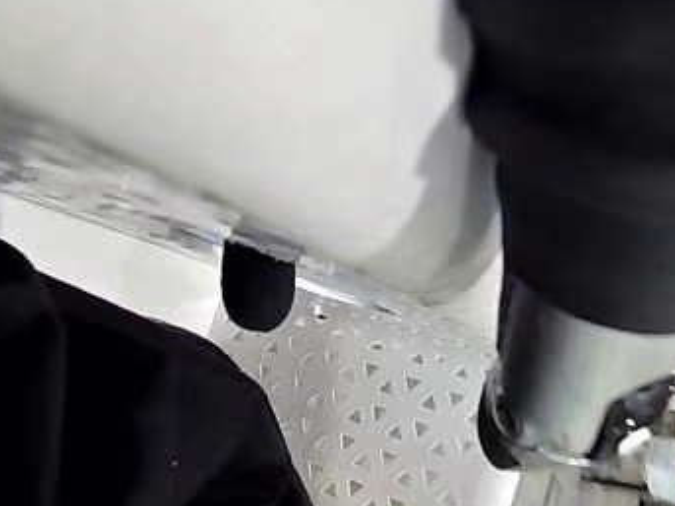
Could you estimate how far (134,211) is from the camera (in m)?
0.10

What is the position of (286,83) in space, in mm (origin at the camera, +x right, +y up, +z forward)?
(-4, 14, 48)

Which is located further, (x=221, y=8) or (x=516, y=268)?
(x=516, y=268)

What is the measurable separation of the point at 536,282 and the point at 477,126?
2.1 cm

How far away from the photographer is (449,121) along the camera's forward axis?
6.2cm

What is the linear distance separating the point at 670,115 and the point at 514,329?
0.04 metres

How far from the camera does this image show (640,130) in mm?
50

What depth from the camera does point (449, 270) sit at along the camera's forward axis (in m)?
0.08

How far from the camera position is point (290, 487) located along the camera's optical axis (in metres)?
0.16

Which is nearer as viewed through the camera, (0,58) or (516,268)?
(0,58)

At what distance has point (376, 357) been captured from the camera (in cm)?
23.9

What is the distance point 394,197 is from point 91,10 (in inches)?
1.51

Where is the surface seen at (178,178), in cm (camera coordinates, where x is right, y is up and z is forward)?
(-1.5, 0.7, 5.6)

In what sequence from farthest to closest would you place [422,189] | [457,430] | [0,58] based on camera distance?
[457,430] → [422,189] → [0,58]

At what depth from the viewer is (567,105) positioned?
0.172ft

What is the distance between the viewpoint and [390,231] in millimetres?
73

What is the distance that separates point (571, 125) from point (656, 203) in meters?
0.01

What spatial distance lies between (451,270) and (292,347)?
0.18 m

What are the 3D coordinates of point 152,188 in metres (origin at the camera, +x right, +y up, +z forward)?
(-0.020, 0.007, 0.064)

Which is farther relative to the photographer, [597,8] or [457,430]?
[457,430]

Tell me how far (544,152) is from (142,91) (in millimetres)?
36

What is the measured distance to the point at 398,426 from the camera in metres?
0.23

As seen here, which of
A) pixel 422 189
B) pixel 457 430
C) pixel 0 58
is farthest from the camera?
pixel 457 430
